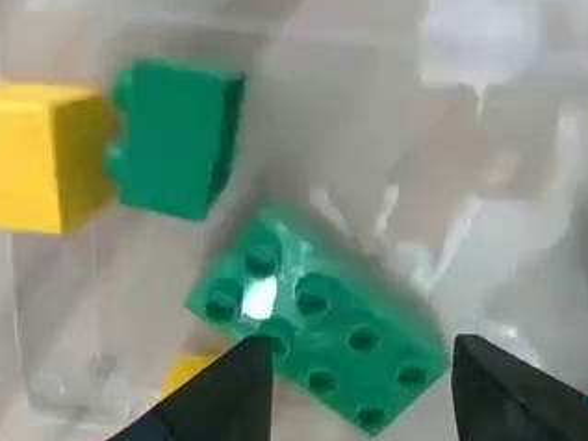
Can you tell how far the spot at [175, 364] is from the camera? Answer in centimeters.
17.8
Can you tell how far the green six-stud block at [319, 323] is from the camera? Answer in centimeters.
13.7
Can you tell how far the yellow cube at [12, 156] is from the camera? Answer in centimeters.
12.7
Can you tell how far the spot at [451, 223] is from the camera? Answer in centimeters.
16.0
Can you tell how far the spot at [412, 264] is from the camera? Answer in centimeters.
16.4
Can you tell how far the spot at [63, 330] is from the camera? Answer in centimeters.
18.0
